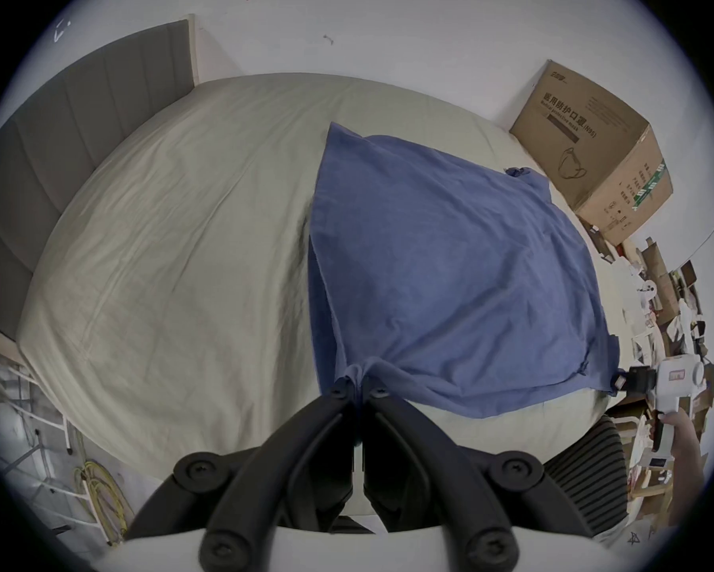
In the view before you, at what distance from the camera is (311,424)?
6.7 centimetres

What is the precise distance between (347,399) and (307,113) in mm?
542

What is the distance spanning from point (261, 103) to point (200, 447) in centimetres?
67.2

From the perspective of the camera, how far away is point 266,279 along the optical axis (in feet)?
0.690

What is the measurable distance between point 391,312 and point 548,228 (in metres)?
0.408

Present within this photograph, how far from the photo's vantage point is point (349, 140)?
326 mm

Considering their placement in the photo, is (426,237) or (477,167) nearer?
(426,237)

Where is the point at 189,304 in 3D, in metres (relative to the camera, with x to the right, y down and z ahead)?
(-0.166, 0.018, 0.183)

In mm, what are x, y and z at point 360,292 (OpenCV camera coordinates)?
(3, 6, 214)

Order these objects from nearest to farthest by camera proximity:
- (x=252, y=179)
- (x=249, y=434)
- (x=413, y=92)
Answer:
(x=249, y=434) → (x=252, y=179) → (x=413, y=92)

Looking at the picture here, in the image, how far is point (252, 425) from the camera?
0.150 meters

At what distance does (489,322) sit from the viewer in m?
0.223

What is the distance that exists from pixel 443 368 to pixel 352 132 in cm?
41.3

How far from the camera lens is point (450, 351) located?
209 mm

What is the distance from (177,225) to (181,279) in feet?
0.280

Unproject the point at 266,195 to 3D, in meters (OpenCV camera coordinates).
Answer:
(-0.117, -0.117, 0.261)

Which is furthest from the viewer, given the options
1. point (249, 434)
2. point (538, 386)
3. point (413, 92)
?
point (413, 92)

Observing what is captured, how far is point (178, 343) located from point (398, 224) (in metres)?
0.269

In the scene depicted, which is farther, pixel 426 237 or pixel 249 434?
pixel 426 237

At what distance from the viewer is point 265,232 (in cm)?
23.5

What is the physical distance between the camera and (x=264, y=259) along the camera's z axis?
22.0 cm

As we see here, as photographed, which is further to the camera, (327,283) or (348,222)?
(348,222)

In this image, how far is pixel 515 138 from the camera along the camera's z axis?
736 millimetres
